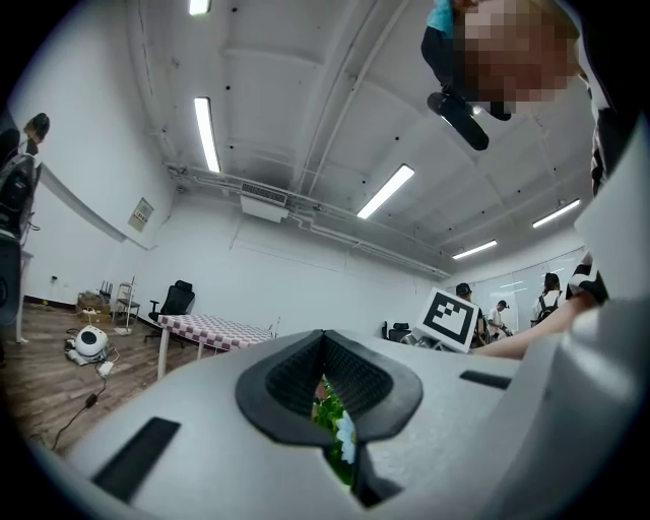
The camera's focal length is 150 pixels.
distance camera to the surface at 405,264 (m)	4.22
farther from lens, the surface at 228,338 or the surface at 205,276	surface at 205,276
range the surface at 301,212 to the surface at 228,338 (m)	2.70
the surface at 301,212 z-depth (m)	3.20
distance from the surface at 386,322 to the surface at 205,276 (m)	4.35
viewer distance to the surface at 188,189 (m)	2.92
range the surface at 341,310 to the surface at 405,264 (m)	2.40
